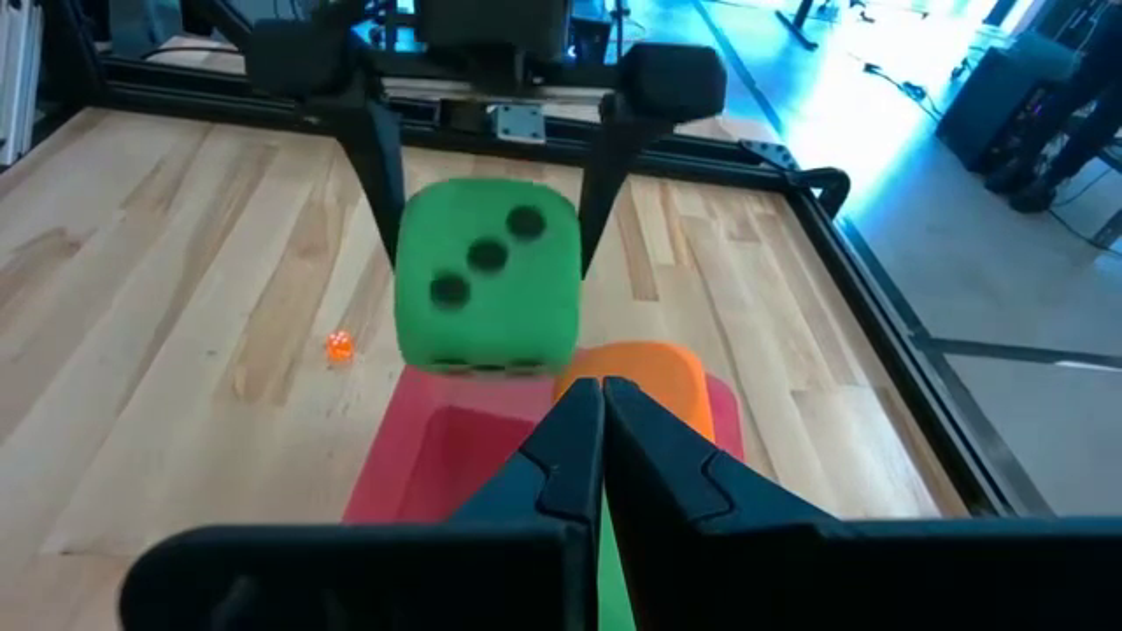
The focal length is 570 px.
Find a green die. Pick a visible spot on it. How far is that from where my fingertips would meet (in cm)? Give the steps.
Where the fingertips would meet: at (613, 411), depth ≈ 10.9 cm
Green die: at (488, 237), depth ≈ 23.5 cm
Forward = object depth - fingertip depth = 23.5 - 10.9 = 12.6 cm
Right of the fingertips ≈ -3.9 cm
Down from the fingertips ≈ -5.0 cm
Straight-line distance = sqrt(forward^2 + right^2 + down^2) = sqrt(12.6^2 + (-3.9)^2 + (-5.0)^2) = 14.1 cm
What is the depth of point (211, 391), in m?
0.348
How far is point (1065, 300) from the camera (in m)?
2.196
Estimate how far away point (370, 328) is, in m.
0.405
